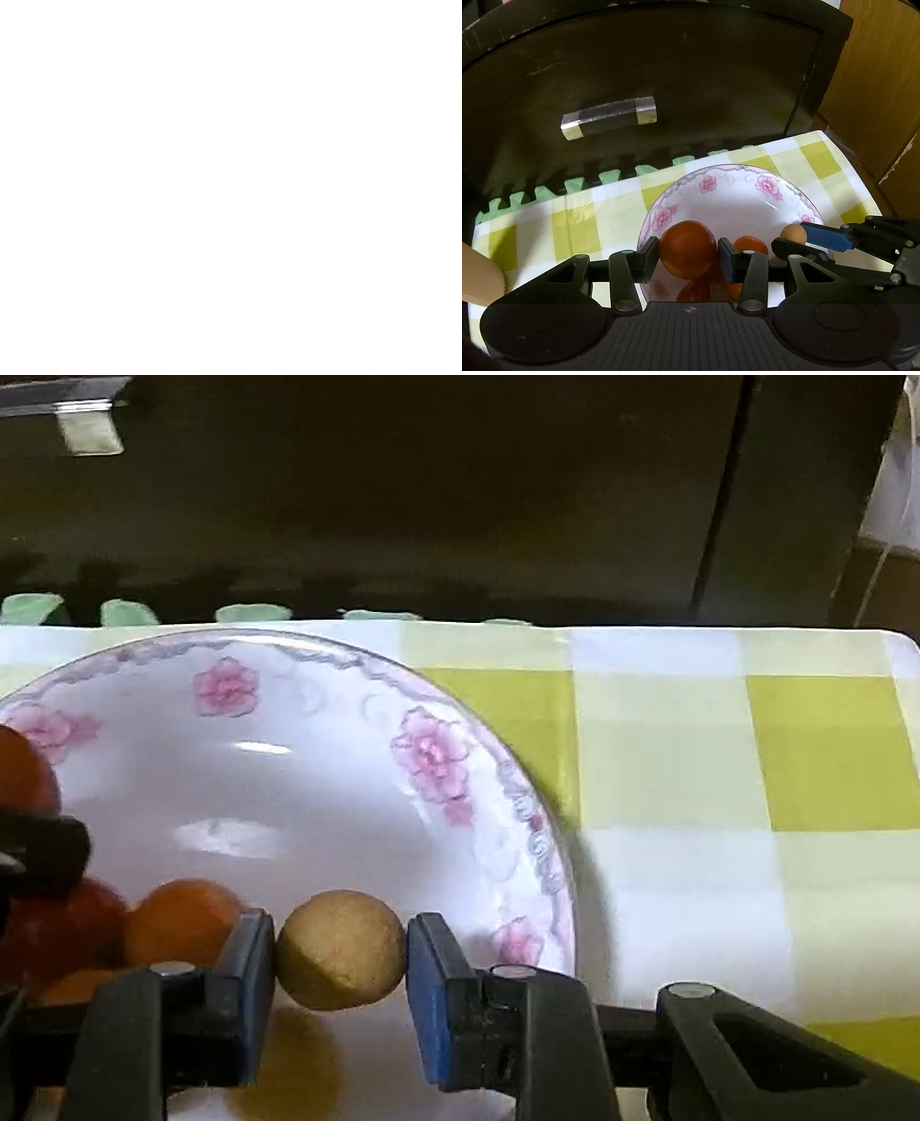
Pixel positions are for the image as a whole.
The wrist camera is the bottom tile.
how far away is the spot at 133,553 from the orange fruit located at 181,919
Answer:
6.2 inches
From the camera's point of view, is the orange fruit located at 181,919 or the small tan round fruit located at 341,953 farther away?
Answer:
the orange fruit
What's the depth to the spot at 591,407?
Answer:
8.6 inches
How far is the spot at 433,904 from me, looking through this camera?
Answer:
7.9 inches
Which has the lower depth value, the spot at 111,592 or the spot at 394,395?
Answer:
the spot at 394,395
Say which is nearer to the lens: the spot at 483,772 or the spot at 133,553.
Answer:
the spot at 483,772
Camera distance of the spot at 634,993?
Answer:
7.8 inches
